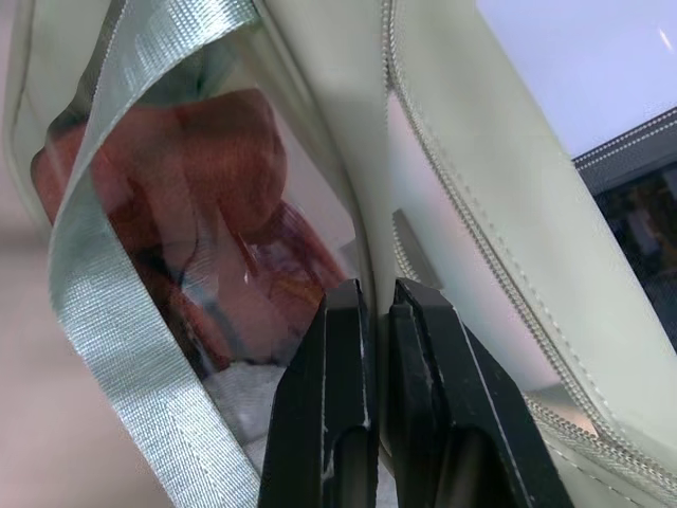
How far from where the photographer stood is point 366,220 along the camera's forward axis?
0.07 meters

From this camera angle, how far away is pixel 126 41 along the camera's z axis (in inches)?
2.95

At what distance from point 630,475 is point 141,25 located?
14.4cm

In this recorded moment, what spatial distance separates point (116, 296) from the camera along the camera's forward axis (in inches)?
4.32

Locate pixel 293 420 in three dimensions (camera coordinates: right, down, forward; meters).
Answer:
(-0.006, 0.024, 0.061)

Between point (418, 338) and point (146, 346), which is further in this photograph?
point (146, 346)

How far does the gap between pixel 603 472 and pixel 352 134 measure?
0.10m

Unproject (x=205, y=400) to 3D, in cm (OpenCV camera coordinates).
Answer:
(-3.3, 3.8, 10.9)

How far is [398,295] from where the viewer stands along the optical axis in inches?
3.21

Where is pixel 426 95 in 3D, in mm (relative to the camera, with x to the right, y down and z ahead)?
(25, -43, 113)

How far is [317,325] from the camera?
7.3cm

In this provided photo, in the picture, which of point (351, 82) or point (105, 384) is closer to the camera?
point (351, 82)

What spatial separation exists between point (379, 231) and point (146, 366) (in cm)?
7.6

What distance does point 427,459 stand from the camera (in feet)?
0.21

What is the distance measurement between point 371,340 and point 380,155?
33 mm

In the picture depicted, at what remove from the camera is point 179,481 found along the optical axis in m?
0.10

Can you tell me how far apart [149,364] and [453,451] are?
3.21 inches

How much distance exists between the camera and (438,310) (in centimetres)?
7.5

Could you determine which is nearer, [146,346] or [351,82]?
[351,82]

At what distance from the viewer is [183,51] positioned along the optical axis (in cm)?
7.0
